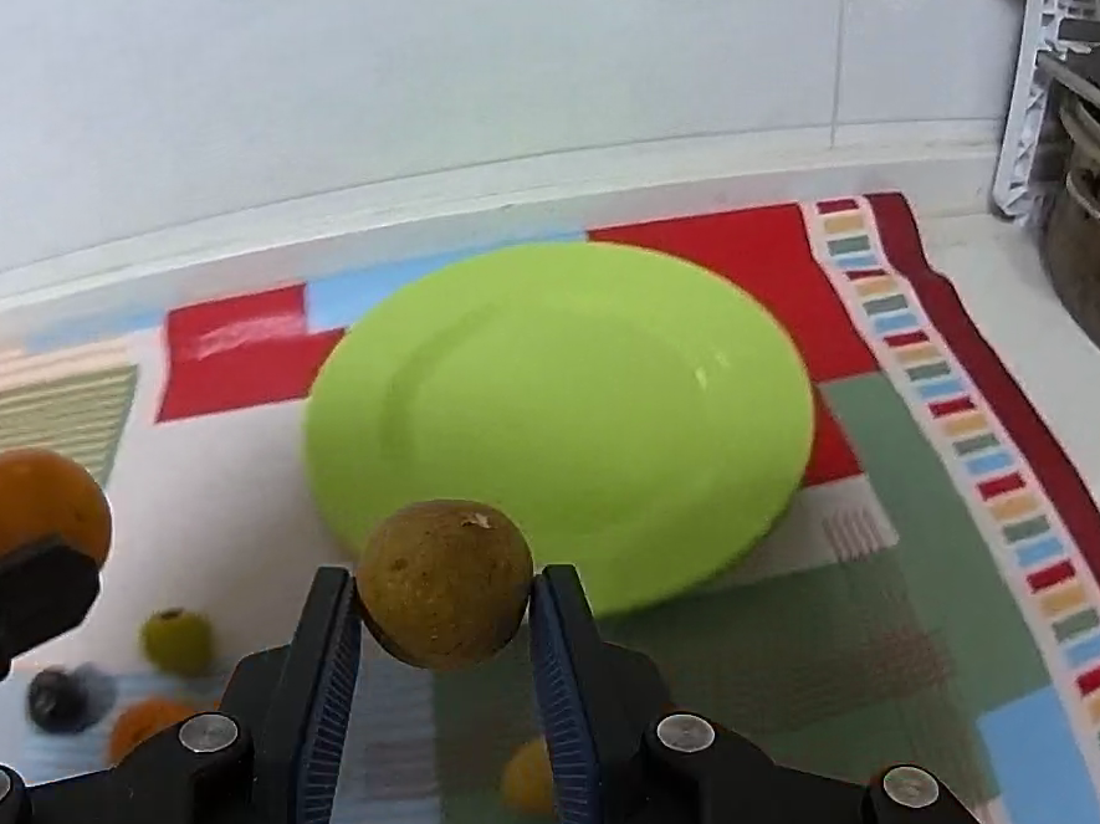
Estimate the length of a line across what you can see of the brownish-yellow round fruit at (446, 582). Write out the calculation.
Real size: about 2.6 cm
Endpoints: (431, 501), (463, 667)
Size in pixels = sqrt((463 - 431)^2 + (667 - 501)^2) = 169 px
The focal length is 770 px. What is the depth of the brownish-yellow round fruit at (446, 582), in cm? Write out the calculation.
Depth = focal length * real size / size in pixels = 770 * 2.6 / 169 = 11.8 cm
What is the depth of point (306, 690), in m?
0.082
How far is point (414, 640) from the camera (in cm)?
11.0
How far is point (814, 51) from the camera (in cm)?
35.6
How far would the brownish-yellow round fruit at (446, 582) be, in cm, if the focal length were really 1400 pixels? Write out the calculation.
Depth = focal length * real size / size in pixels = 1400 * 2.6 / 169 = 21.5 cm
